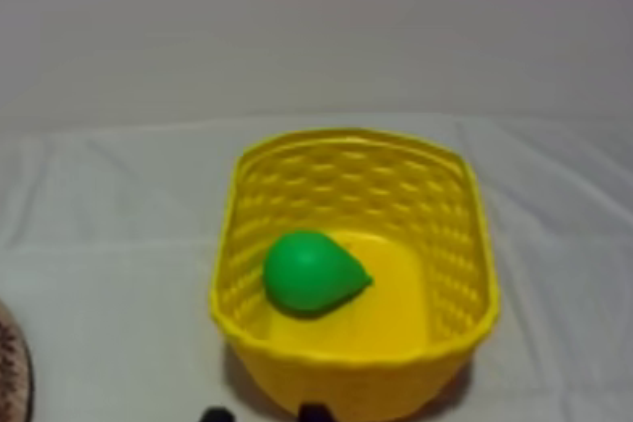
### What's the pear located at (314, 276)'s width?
Maybe 6.7 centimeters.

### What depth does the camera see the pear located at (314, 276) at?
I'd say 45.8 centimeters.

